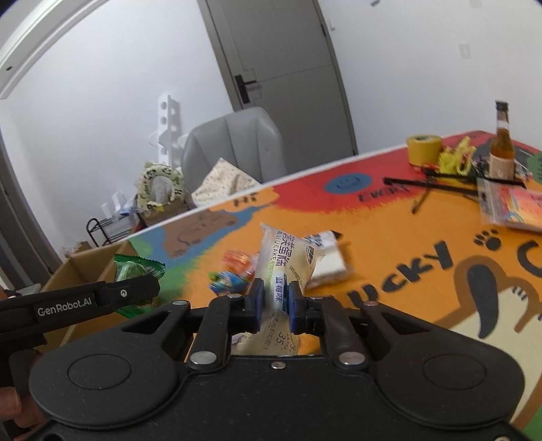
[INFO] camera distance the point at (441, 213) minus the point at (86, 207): -1.7 m.
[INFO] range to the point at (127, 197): 2.0 m.
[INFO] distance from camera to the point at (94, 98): 1.6 m.
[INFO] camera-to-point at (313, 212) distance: 0.4 m.
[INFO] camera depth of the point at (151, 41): 1.4 m.
